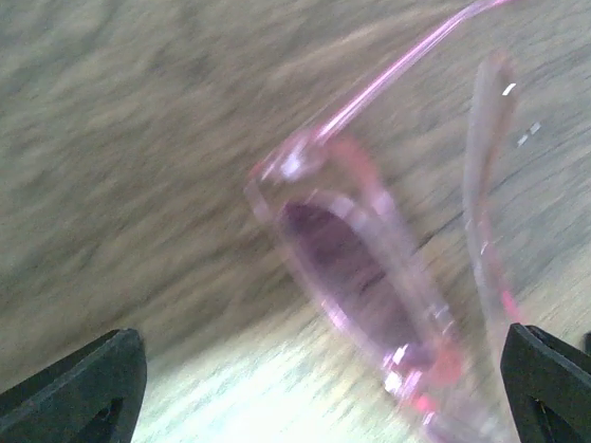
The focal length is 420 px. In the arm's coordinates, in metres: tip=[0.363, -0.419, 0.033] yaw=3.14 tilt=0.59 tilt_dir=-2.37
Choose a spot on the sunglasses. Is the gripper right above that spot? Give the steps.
Sunglasses: pixel (349, 261)
Where the gripper would land: (289, 323)
Offset right in the image ≈ 0.019 m
Offset up in the image ≈ 0.016 m
Image right, in the arm's axes = (cos(yaw), sin(yaw)) = (cos(3.14), sin(3.14)) = (-1.000, 0.002)
Image up, in the arm's axes = (-sin(yaw), cos(yaw)) = (-0.002, -1.000)
Move = offset right × image right + offset up × image up = 0.019 × (-1.000, 0.002) + 0.016 × (-0.002, -1.000) = (-0.019, -0.016) m
Goal = tip + move = (0.363, -0.419) + (-0.019, -0.016) = (0.344, -0.435) m
Distance to move = √((-0.019)² + (-0.016)²) = 0.025 m
Lined up (within 0.02 m)? 0.025 ≥ 0.02, so no
